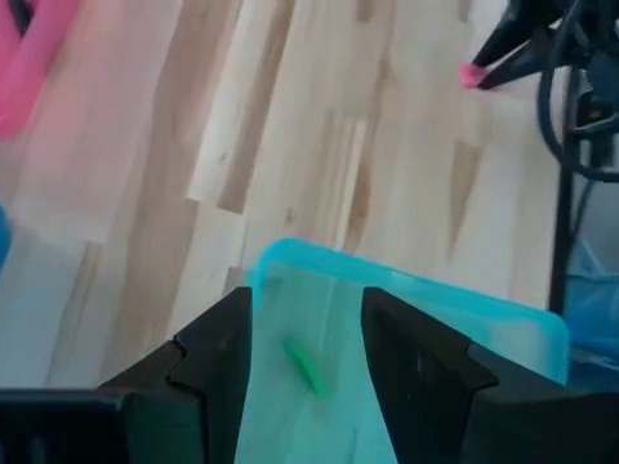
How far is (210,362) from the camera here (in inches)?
2.54

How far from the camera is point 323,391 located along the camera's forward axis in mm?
326

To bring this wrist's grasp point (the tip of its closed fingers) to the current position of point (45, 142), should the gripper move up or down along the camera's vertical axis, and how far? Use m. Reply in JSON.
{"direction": "up", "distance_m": 0.082}

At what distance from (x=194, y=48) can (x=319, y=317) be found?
235mm

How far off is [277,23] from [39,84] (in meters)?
0.195

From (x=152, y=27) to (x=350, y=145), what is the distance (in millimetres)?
184

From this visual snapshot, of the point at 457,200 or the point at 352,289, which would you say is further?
the point at 457,200

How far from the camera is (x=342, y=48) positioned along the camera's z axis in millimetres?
378

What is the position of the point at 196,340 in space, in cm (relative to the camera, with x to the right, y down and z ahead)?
(-2.0, 1.9, 7.1)

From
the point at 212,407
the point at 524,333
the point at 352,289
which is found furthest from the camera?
the point at 524,333

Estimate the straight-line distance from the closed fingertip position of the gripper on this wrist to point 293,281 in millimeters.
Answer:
222

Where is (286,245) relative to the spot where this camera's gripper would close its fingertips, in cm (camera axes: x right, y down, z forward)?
(-1.9, -0.9, 21.5)

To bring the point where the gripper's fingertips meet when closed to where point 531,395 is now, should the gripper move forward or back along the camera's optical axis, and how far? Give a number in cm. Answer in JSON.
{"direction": "back", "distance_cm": 5.0}

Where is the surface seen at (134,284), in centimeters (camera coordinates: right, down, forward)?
(-12.3, 3.7, 28.4)

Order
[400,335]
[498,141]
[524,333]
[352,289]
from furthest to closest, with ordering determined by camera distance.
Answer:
[498,141] > [524,333] > [352,289] > [400,335]

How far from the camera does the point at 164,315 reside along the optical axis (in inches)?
11.37

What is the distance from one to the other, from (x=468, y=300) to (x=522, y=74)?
0.211 meters

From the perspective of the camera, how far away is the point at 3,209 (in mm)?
258

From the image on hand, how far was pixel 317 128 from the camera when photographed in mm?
357

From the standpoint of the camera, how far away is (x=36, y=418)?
1.30 inches

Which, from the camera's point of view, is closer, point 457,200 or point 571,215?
point 457,200

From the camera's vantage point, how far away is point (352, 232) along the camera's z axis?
0.357 m

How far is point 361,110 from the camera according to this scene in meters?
0.377

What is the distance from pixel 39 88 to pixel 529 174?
44.8 cm

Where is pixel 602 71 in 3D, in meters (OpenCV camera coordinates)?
(0.217, -0.119, 0.327)

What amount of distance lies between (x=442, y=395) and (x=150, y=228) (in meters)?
0.263

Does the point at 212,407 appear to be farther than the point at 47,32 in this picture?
No
